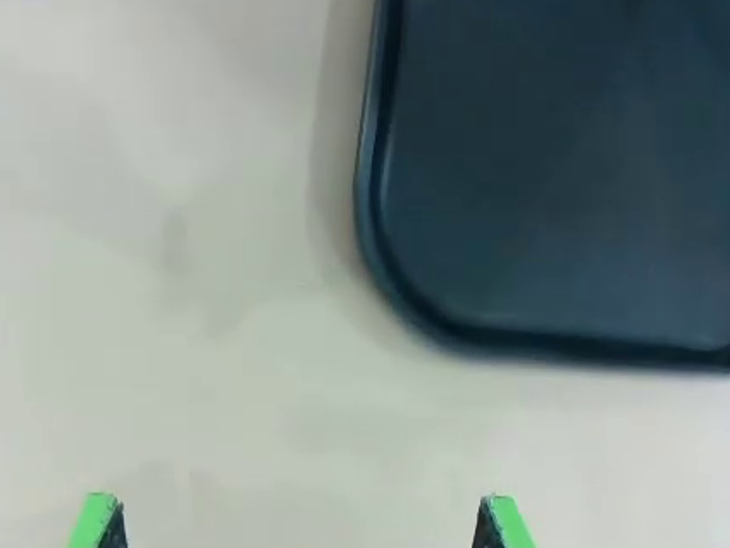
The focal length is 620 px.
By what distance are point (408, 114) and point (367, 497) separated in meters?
0.15

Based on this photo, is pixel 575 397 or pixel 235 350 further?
pixel 575 397

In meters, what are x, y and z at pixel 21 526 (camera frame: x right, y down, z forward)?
(-0.125, 0.091, 0.189)

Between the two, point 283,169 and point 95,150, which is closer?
point 95,150

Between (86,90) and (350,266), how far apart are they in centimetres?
11.1

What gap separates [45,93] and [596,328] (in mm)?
236

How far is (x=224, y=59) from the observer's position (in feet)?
0.67

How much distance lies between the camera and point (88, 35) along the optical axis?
18.7cm

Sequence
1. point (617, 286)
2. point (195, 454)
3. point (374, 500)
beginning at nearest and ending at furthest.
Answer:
point (195, 454) < point (374, 500) < point (617, 286)

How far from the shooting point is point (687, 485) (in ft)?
0.99

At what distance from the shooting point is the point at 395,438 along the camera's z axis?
237mm

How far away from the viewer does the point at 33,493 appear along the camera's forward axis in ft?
0.62

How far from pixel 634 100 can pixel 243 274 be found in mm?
189

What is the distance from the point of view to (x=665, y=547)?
300mm

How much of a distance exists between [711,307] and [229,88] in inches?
9.94

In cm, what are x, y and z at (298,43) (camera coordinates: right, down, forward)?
(-2.2, -8.2, 21.1)

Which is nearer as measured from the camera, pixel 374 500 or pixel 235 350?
pixel 235 350

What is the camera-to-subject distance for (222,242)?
20.9 cm

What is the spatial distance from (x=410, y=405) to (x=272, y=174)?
0.10 m

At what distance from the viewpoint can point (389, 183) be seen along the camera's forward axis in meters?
0.22

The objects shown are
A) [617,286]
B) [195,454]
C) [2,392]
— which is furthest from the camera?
[617,286]

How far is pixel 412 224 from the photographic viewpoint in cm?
22.7

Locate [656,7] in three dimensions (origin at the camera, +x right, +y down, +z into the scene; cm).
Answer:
(14.3, -13.1, 26.2)
